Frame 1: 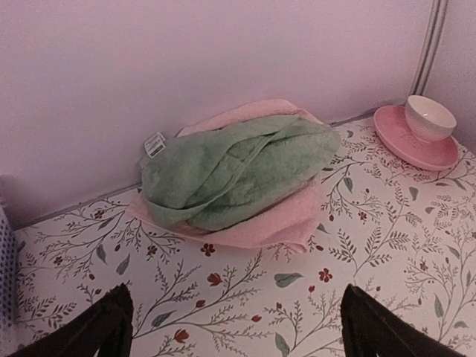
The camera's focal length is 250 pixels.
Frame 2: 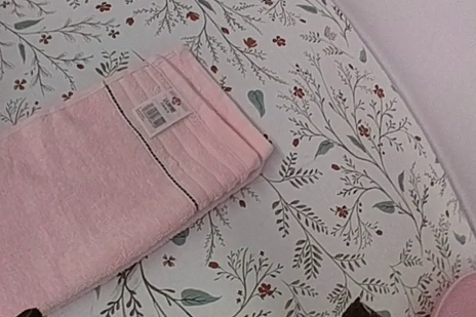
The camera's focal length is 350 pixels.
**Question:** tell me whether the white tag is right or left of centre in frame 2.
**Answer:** Left

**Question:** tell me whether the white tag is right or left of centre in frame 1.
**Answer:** Left

